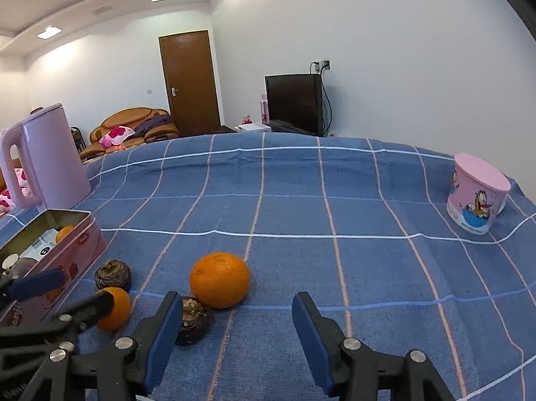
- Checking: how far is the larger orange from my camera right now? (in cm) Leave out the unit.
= 16.6
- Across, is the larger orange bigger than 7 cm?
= No
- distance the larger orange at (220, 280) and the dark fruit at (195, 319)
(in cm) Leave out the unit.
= 3.3
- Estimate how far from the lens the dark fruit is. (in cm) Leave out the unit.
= 15.4
